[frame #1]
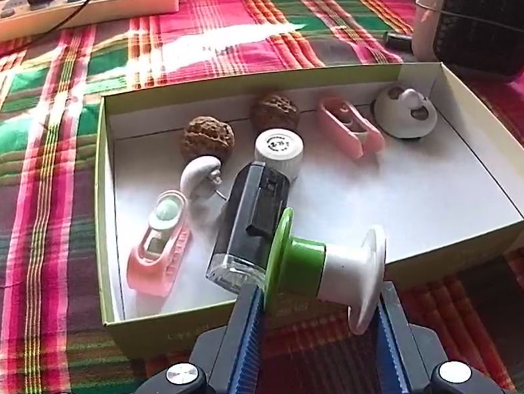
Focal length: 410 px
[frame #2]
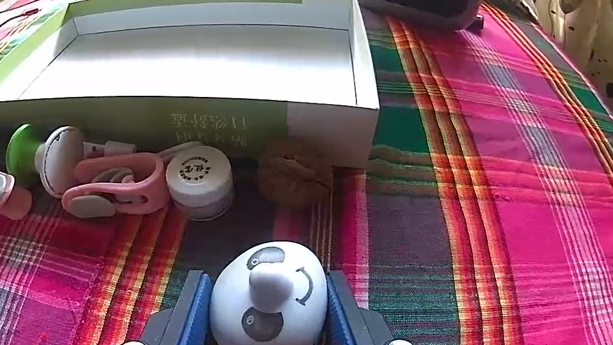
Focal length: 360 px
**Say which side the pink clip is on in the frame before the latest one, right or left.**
right

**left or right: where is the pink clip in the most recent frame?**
left

